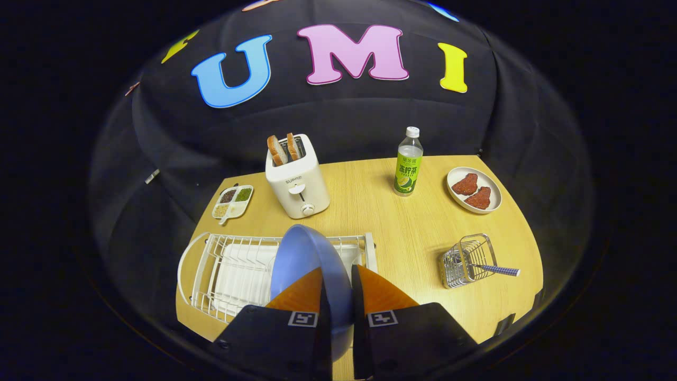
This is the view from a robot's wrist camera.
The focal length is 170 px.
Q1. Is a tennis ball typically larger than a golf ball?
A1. Yes, a tennis ball is typically larger than a golf ball.

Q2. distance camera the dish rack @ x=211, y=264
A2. From where the picture was taken, the dish rack @ x=211, y=264 is about 13.5 in away.

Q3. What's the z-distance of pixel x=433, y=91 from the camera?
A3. In this image, the depth of pixel x=433, y=91 is roughly 18.3 in.

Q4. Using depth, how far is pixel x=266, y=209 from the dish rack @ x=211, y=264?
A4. The real-world distance between pixel x=266, y=209 and the dish rack @ x=211, y=264 is approximately 10.5 in.

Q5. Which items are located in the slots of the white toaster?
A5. Slices of bread

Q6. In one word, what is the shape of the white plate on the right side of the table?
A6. Round

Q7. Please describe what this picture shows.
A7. The picture shows a gripper above a wooden table that holds various kitchen items, with large colourful letters on a dark backdrop behind it.

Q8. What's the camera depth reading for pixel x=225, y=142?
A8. Pixel x=225, y=142 is at a depth of 21.3 in.

